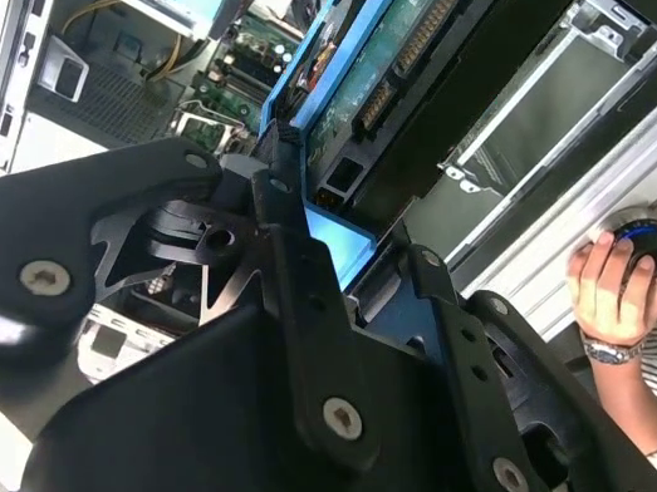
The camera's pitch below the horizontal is 52°.
